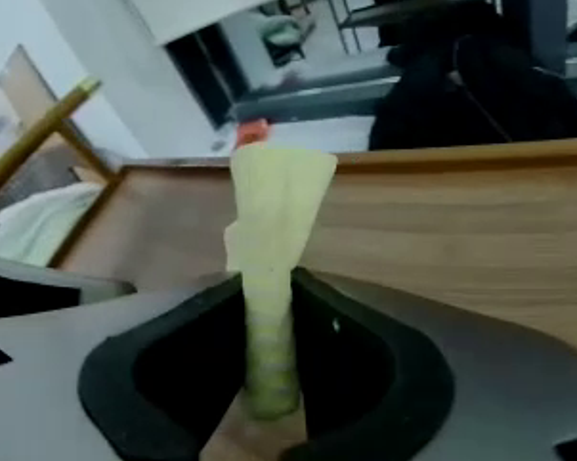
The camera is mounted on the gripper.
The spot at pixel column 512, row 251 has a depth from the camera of 14.3 cm.
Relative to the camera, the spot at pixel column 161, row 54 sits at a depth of 65.8 cm.
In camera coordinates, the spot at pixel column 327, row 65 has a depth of 92.4 cm.
